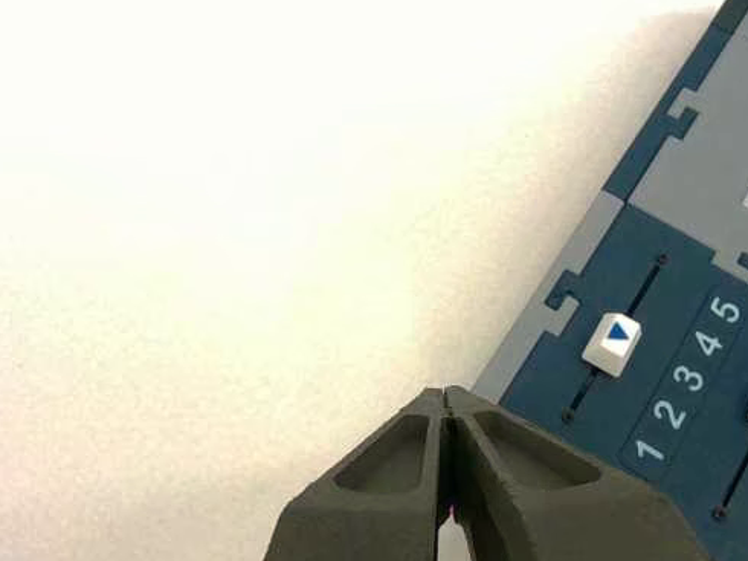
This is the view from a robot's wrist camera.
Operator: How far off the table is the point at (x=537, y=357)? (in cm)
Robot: 8.6 centimetres
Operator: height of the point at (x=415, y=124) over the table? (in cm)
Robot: 0.0 centimetres
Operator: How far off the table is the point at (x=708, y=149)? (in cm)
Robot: 8.4 centimetres
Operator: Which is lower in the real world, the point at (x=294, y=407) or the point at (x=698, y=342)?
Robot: the point at (x=294, y=407)
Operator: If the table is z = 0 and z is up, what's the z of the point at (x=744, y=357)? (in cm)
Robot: 8.5 centimetres
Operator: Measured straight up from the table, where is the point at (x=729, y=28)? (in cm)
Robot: 8.5 centimetres
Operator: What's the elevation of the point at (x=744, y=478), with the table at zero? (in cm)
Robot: 8.5 centimetres
